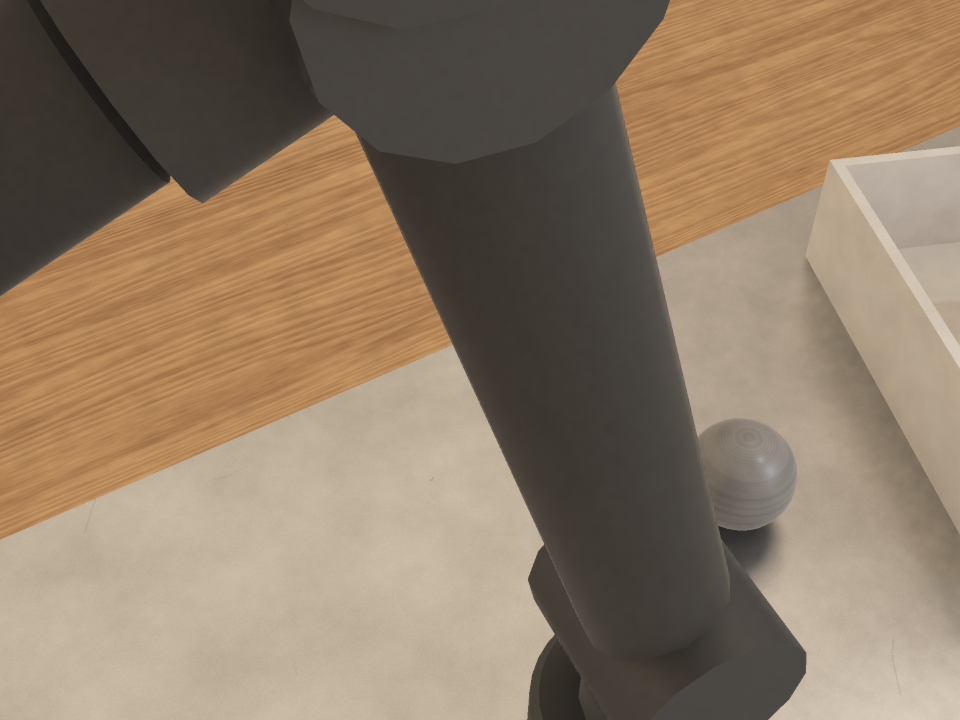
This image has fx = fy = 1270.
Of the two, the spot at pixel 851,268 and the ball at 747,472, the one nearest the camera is the ball at 747,472.
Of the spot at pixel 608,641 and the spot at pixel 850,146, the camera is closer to the spot at pixel 608,641.
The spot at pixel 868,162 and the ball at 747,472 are 9.5 inches apart.
